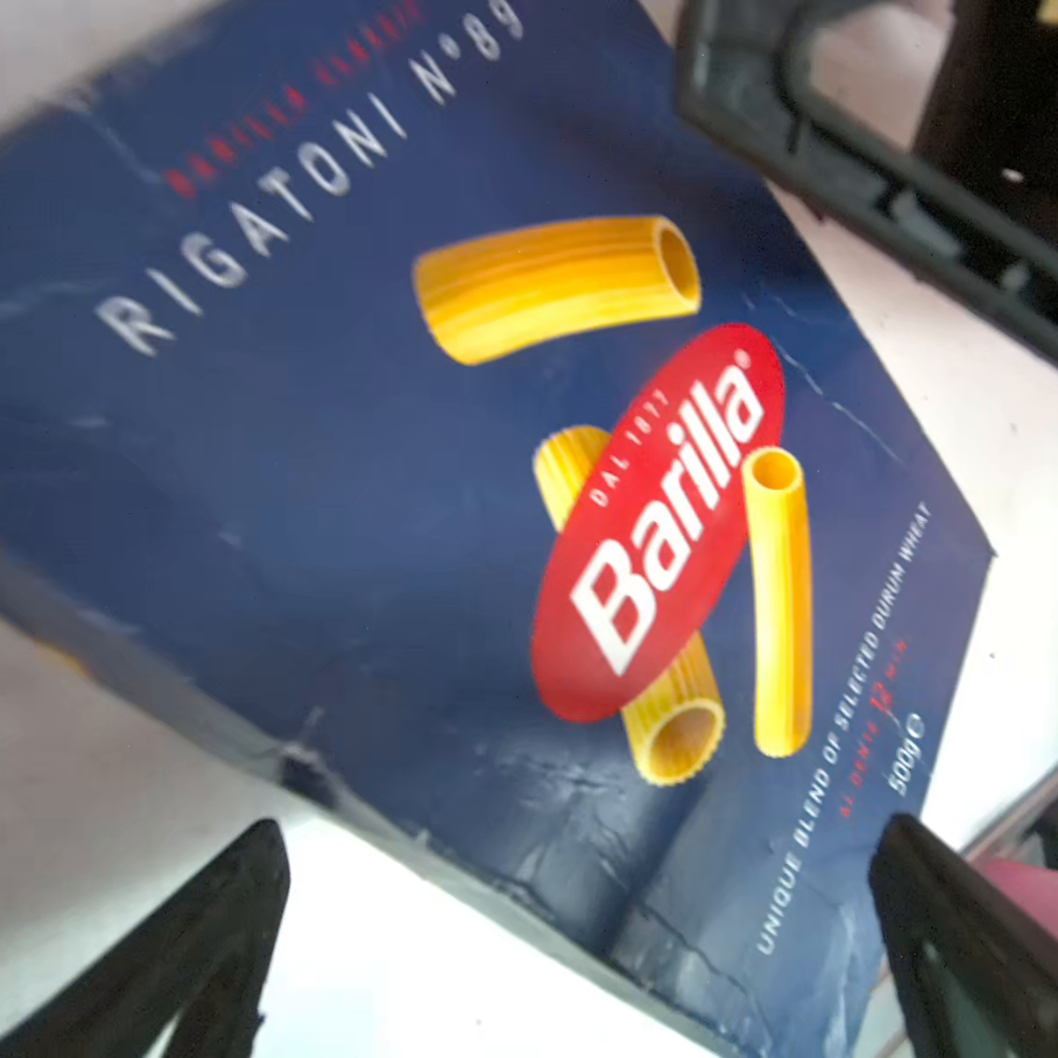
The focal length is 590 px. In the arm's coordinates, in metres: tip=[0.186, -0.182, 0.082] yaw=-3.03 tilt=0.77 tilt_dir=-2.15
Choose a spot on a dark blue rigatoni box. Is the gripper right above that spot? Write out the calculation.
Dark blue rigatoni box: at (320, 459)
Going straight down, the gripper lands at: (563, 854)
Error right in the picture ≈ -0.039 m
Error up in the picture ≈ 0.057 m
Picture right, in the arm's axes = (cos(yaw), sin(yaw)) = (cos(-3.03), sin(-3.03)) = (-0.994, -0.111)
Picture up, in the arm's axes = (-sin(yaw), cos(yaw)) = (0.111, -0.994)
Move = error right · picture right + error up · picture up = -0.039 · (-0.994, -0.111) + 0.057 · (0.111, -0.994) = (0.045, -0.052) m
Target = tip + move = (0.186, -0.182) + (0.045, -0.052) = (0.231, -0.234) m
Distance to move = √(0.045² + (-0.052)²) = 0.069 m
Lined up (within 0.02 m)? 0.069 ≥ 0.02, so no
